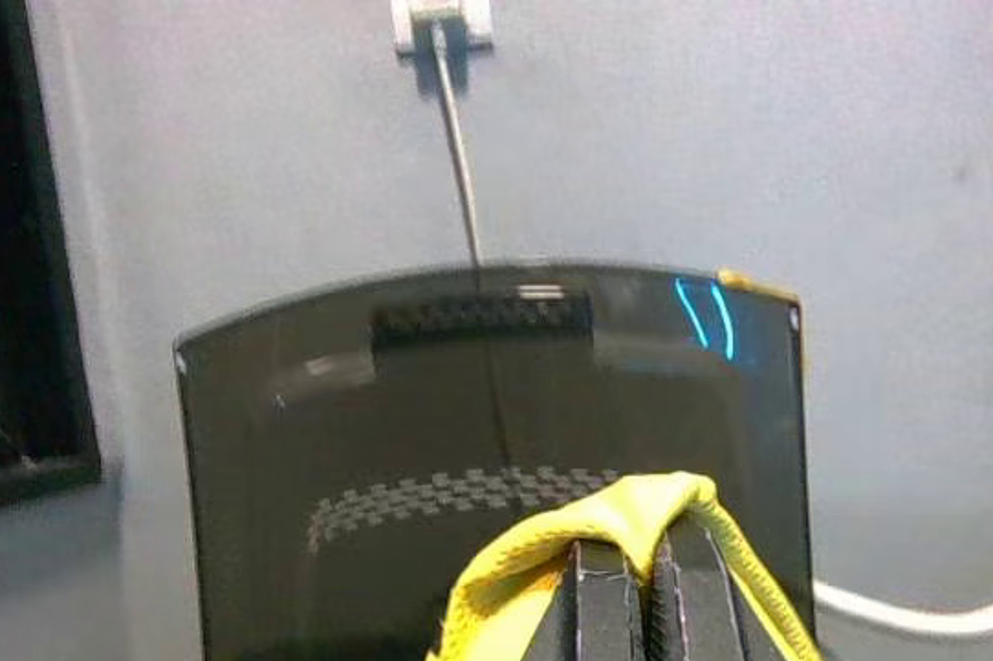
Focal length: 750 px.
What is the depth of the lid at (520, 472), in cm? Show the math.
True size ~ 41.1 cm
Opposite edges: (192, 504), (802, 446)
Size in the image = sqrt((802 - 192)**2 + (504 - 446)**2) = 613 px
Distance from the camera = focal length * true size / size in the image = 750 * 41.1 / 613 = 50.3 cm
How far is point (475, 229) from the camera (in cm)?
64.8
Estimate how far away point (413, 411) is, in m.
0.500
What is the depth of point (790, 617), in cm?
9.4
